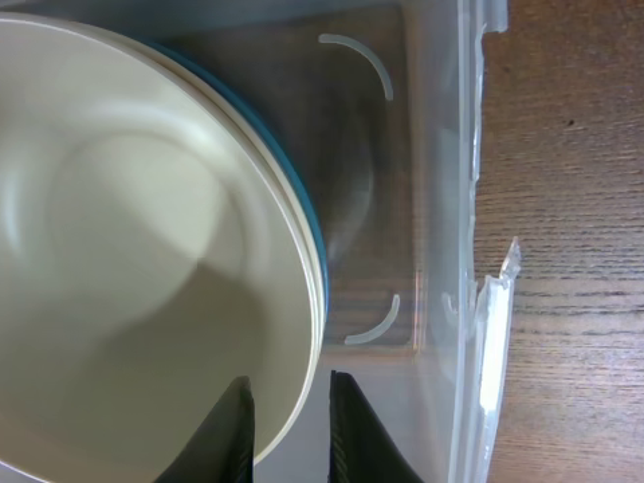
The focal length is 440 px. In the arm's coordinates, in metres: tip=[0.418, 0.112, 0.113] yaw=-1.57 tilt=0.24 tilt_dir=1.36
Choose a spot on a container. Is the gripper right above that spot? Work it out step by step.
Container: pixel (380, 142)
Spot straight below the gripper: (342, 221)
Error right in the picture ≈ 0.014 m
Error up in the picture ≈ 0.037 m
Picture right, in the arm's axes = (cos(yaw), sin(yaw)) = (cos(-1.57), sin(-1.57)) = (0.001, -1.000)
Picture up, in the arm's axes = (-sin(yaw), cos(yaw)) = (1.000, 0.001)
Move = error right × picture right + error up × picture up = 0.014 × (0.001, -1.000) + 0.037 × (1.000, 0.001) = (0.037, -0.014) m
Target = tip + move = (0.418, 0.112) + (0.037, -0.014) = (0.455, 0.098) m
Length of the move = √(0.037² + (-0.014)²) = 0.040 m
Lined up (within 0.02 m)? 0.040 ≥ 0.02, so no
